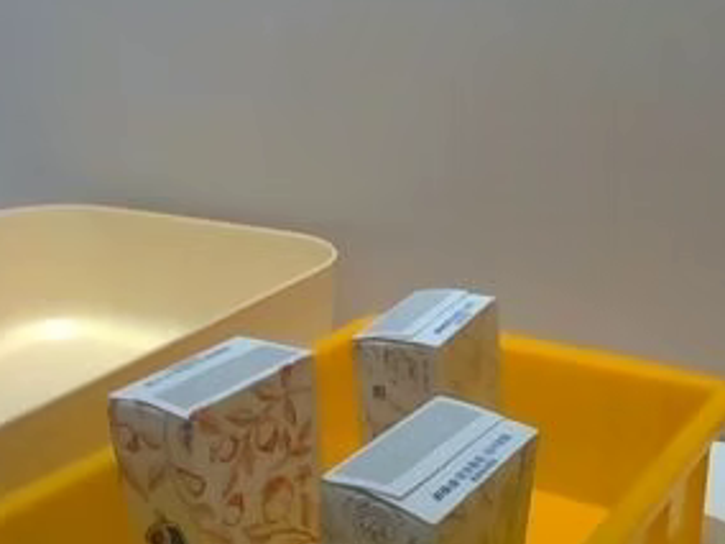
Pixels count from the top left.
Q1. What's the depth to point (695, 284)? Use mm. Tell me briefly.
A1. The image puts point (695, 284) at a depth of 486 millimeters.

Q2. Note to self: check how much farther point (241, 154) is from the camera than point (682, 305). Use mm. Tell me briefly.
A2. Depth-wise, point (241, 154) exceeds point (682, 305) by 118 millimeters.

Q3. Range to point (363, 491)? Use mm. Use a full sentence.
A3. The estimated depth of point (363, 491) from the camera is 251 millimeters.

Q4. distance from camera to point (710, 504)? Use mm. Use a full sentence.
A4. From the viewpoint of this photo, point (710, 504) is 438 millimeters away.

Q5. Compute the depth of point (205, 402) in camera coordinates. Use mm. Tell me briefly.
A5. The z-distance from the camera to point (205, 402) is 308 millimeters.

